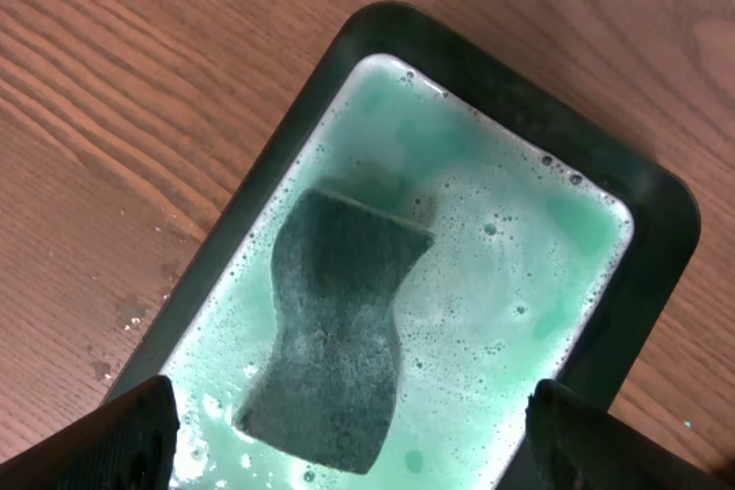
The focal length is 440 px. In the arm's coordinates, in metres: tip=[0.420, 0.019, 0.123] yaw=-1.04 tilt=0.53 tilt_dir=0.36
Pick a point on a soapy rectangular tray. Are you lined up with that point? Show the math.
Soapy rectangular tray: at (655, 257)
Where the gripper would land: (327, 336)
Offset right in the image ≈ 0.158 m
Offset up in the image ≈ 0.037 m
Image right, in the arm's axes = (cos(yaw), sin(yaw)) = (cos(-1.04), sin(-1.04)) = (0.506, -0.862)
Image up, in the arm's axes = (-sin(yaw), cos(yaw)) = (0.862, 0.506)
Move = offset right · image right + offset up · image up = 0.158 · (0.506, -0.862) + 0.037 · (0.862, 0.506) = (0.112, -0.117) m
Target = tip + move = (0.420, 0.019) + (0.112, -0.117) = (0.532, -0.098) m
Length of the move = √(0.112² + (-0.117)²) = 0.162 m
Lined up (within 0.02 m)? 0.162 ≥ 0.02, so no
